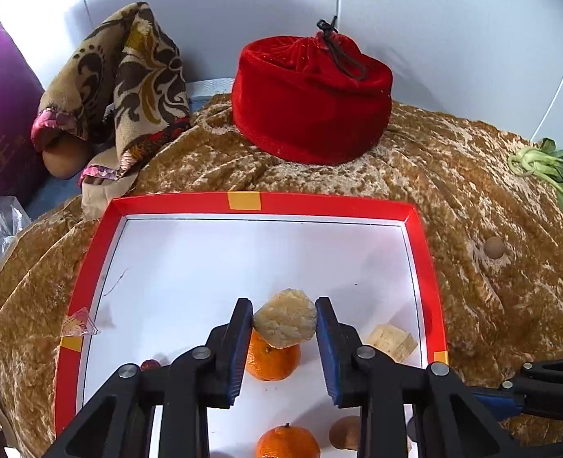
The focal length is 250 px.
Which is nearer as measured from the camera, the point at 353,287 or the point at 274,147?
the point at 353,287

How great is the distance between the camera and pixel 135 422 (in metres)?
0.045

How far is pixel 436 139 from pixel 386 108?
8.2cm

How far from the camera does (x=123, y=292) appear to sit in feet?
0.552

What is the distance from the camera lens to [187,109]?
0.282m

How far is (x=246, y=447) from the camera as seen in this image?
0.110m

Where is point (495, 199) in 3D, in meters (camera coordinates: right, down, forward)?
(0.249, -0.038, 0.213)

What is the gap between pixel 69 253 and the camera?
0.172m

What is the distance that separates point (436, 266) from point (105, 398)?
22.4cm

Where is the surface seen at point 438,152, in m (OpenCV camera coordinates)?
(0.183, -0.092, 0.244)

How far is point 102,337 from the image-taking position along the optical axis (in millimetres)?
146

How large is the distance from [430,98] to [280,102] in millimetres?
263

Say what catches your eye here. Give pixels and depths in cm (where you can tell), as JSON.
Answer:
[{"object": "gold cloth", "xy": [499, 299]}, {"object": "small brown round fruit", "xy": [493, 248], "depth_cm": 17.7}, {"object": "red-rimmed white tray", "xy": [376, 264], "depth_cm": 18.0}, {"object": "patterned cloth", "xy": [128, 82], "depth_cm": 19.2}, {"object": "pale yellow fruit chunk", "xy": [287, 319], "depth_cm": 10.6}, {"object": "red velvet pouch", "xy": [311, 99], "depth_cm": 18.8}]

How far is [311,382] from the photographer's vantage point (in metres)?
0.136

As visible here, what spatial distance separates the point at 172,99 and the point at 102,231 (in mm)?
191

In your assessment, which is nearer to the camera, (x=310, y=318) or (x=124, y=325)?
(x=310, y=318)

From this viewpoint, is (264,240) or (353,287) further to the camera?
(264,240)

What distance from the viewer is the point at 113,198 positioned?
189mm
